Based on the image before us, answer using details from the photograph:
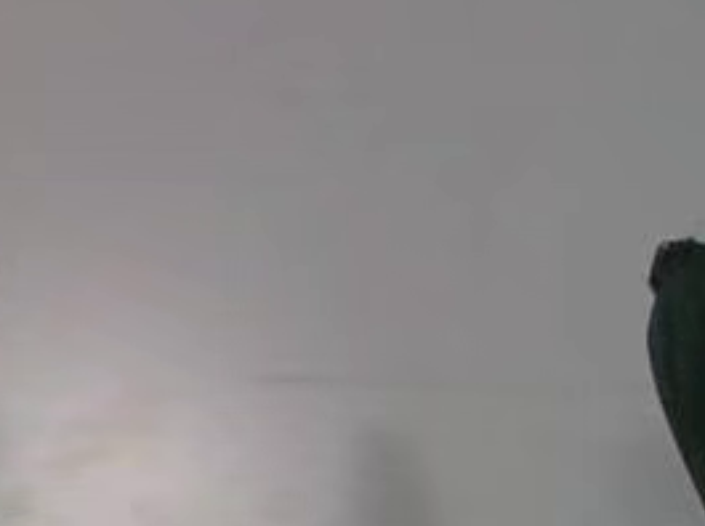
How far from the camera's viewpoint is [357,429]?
22.4cm

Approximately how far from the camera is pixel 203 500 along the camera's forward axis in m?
0.216

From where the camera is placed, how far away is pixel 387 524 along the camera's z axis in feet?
0.697

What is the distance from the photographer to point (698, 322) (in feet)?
0.324

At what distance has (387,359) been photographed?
0.234m

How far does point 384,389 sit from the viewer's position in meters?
0.229

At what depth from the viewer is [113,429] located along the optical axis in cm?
22.5

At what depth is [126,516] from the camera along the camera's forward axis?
21.4 centimetres
